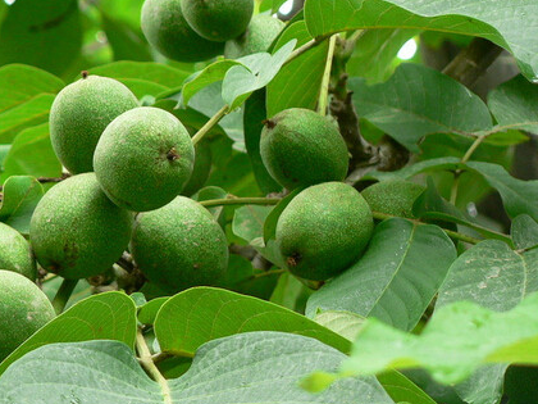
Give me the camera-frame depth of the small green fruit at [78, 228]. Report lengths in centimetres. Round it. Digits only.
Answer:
60
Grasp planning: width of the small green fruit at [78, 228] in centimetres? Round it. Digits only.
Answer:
4
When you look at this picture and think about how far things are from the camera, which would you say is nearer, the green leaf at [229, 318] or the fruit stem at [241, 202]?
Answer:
green leaf
